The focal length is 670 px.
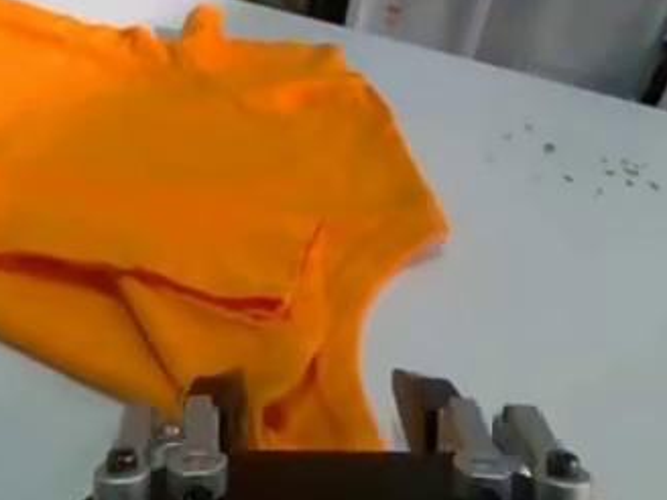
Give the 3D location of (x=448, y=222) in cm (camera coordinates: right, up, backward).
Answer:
(6.1, 1.5, -36.2)

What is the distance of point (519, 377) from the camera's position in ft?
0.90

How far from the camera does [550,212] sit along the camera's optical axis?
0.39m

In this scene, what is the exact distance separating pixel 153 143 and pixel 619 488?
27.7 centimetres

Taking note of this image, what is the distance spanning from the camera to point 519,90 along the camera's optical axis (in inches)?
21.89

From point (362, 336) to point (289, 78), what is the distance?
0.809 feet

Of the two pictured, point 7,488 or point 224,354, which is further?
point 224,354

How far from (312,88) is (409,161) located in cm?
10.4

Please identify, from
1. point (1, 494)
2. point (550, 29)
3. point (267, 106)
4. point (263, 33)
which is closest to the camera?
point (1, 494)

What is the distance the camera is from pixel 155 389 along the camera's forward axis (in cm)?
23.4

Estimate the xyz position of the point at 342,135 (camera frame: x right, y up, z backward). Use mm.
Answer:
(5, 72, -417)

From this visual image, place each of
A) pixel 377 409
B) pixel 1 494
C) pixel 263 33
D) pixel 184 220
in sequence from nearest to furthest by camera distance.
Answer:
1. pixel 1 494
2. pixel 377 409
3. pixel 184 220
4. pixel 263 33

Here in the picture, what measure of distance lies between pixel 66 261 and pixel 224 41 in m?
0.27

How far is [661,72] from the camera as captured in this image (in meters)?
1.71

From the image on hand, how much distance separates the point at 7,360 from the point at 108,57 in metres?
0.28

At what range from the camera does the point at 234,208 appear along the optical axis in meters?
0.33

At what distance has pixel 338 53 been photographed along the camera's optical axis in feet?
1.65

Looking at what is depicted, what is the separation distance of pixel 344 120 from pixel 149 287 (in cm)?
20.5

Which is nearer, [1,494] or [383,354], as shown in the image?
[1,494]

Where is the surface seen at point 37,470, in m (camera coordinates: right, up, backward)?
(-0.091, -0.067, -0.199)

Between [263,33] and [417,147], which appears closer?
[417,147]

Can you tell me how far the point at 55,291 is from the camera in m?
0.26

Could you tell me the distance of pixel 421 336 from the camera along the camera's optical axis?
28.4 centimetres
